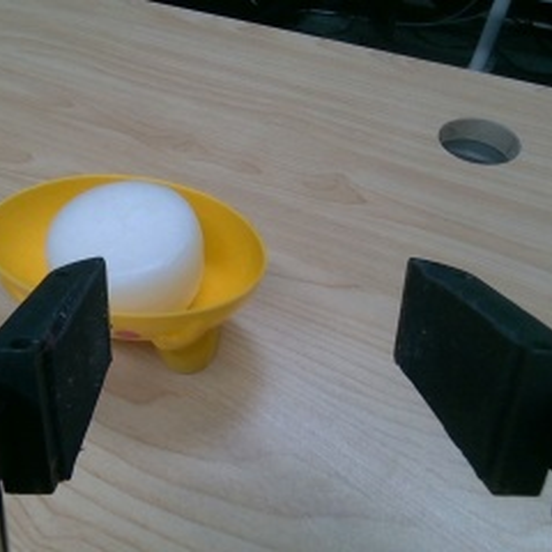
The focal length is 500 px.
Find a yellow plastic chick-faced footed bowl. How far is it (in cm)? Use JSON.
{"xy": [182, 332], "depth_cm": 19.5}
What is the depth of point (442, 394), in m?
0.09
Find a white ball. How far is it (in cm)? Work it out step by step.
Position in the image: (127, 224)
Edges: (47, 247), (201, 247)
Span in pixels = 201 - 47 = 154 px
Actual span ≈ 6.2 cm
Distance = focal length × actual span / span in pixels = 500 × 6.2 / 154 = 20.1 cm
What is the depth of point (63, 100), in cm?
38.7
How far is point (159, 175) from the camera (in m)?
0.32
